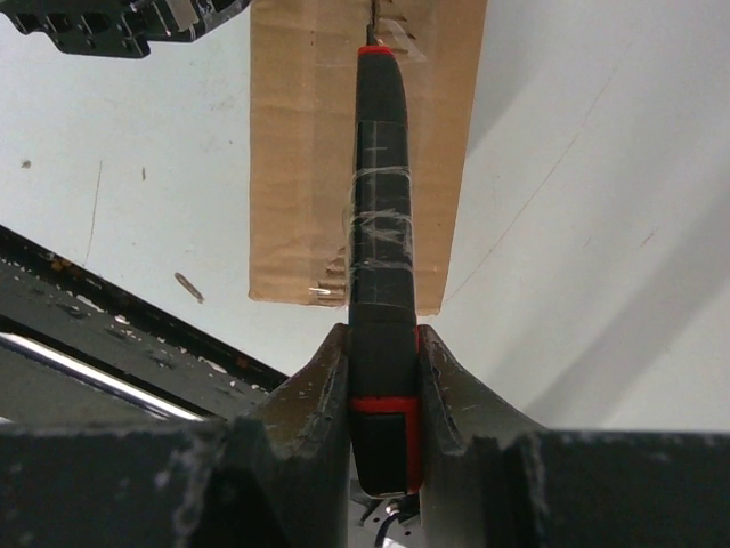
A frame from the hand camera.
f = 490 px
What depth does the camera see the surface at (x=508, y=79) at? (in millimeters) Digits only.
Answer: 335
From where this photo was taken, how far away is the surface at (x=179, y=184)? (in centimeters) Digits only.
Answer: 33.3
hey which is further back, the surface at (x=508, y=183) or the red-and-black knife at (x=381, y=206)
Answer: surface at (x=508, y=183)
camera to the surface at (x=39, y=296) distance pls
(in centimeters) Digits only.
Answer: 34.8
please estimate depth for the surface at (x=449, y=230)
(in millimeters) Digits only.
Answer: 237
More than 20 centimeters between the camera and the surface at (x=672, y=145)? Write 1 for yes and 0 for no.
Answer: 1
